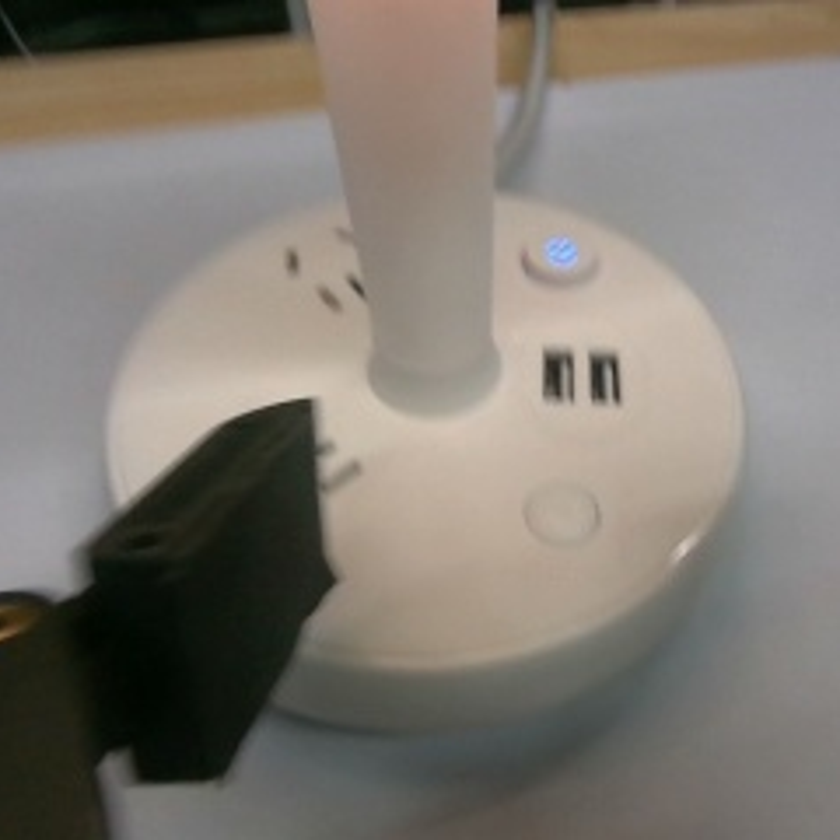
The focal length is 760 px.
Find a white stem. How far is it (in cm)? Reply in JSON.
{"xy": [404, 50], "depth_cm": 8.7}
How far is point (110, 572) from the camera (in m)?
0.063
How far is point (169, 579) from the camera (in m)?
0.063
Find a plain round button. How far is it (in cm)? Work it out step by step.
Position in the image: (565, 516)
Edge pixels: (526, 514), (600, 514)
Size in pixels = 600 - 526 = 74 px
True size ≈ 1.2 cm
Distance = focal length × true size / size in pixels = 760 × 1.2 / 74 = 12.3 cm
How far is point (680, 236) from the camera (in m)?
0.221
